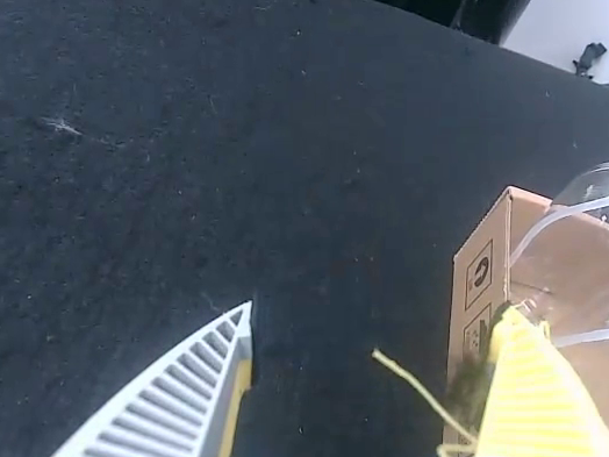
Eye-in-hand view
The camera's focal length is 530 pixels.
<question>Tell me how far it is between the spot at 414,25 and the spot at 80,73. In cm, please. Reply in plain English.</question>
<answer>Best guess: 21.9 centimeters.</answer>
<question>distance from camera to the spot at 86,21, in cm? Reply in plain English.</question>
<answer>Depth: 28.4 centimeters.</answer>
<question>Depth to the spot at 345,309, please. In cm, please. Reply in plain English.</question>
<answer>That's 22.0 centimeters.</answer>
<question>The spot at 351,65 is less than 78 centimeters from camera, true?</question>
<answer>Yes.</answer>
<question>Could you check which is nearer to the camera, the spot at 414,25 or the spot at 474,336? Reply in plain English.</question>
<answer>The spot at 474,336 is closest.</answer>
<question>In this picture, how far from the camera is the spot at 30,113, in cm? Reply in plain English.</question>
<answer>About 24.0 centimeters from the camera.</answer>
